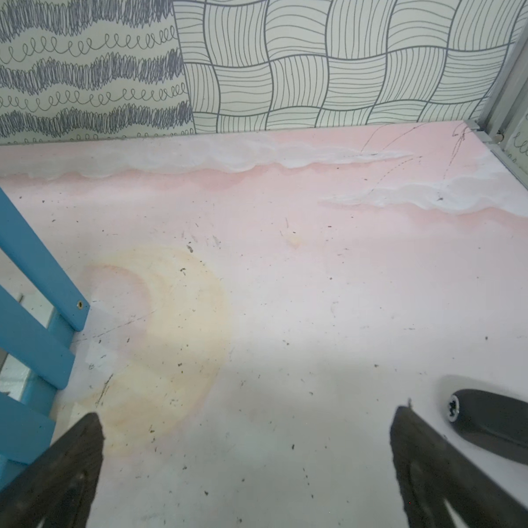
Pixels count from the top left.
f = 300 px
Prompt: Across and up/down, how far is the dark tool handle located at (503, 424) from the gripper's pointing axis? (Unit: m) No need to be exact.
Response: right 0.12; down 0.04

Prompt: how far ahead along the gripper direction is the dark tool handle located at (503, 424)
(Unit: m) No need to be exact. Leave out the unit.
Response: 0.03

